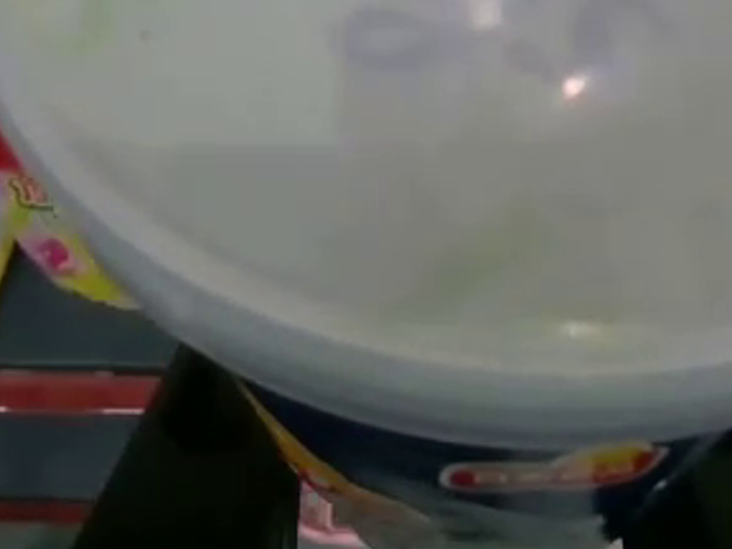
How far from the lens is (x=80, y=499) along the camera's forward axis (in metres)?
1.017

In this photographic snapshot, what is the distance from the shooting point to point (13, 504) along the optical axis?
1.016 metres

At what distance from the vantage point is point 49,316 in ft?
2.199

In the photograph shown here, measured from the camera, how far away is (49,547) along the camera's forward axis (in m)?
1.076
